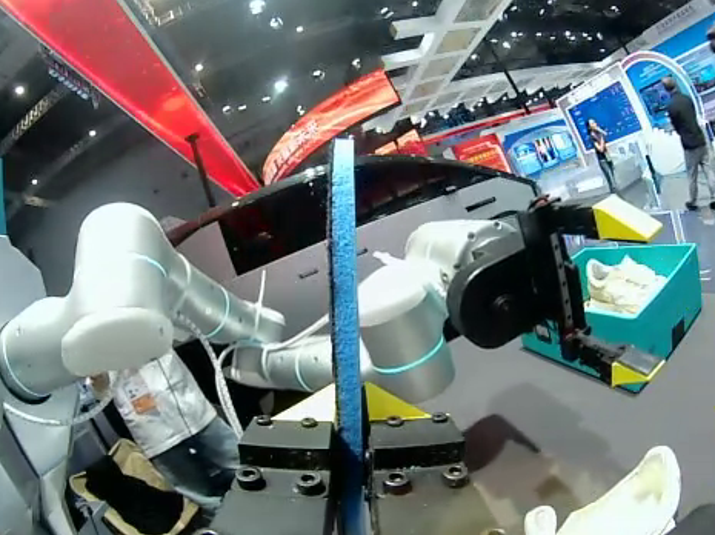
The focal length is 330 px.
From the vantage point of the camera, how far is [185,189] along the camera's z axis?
5.843m

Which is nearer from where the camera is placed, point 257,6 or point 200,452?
point 200,452

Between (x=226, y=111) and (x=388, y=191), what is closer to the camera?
(x=388, y=191)

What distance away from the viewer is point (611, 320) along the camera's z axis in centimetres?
38.6

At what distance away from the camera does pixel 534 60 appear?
614.4cm

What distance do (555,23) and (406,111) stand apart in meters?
4.847

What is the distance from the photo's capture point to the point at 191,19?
353.7cm

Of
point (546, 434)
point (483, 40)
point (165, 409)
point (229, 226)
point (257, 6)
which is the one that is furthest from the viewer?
point (483, 40)

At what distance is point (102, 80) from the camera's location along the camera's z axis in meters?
3.419

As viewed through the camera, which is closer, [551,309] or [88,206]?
[551,309]

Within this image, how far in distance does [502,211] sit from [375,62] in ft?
17.237

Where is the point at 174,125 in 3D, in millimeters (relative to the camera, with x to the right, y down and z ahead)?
(-3570, -2796, 5233)

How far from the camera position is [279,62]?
5267 mm

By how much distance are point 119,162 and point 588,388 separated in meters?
7.540

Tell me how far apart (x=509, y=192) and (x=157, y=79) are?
563.0 cm

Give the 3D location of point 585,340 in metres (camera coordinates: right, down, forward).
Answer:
(0.174, 0.056, 0.201)

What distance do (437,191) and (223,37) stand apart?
463.8 cm

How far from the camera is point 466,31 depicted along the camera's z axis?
553.6 centimetres

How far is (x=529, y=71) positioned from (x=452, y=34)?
2332 mm

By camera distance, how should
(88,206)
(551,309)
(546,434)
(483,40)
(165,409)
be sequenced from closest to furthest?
(551,309) → (546,434) → (165,409) → (88,206) → (483,40)

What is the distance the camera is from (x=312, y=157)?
6278 millimetres

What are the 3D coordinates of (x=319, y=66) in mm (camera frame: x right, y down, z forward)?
(-766, -4092, 5727)

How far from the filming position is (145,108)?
14.735 ft
